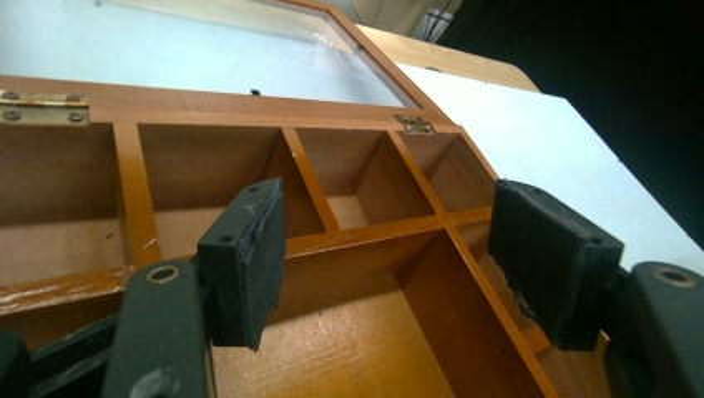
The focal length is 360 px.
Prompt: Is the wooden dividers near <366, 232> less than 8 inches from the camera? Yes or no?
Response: Yes

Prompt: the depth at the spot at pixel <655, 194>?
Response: 35.4 inches

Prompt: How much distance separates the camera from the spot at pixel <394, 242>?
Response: 6.2 inches

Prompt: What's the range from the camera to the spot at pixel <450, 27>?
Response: 55.6 inches

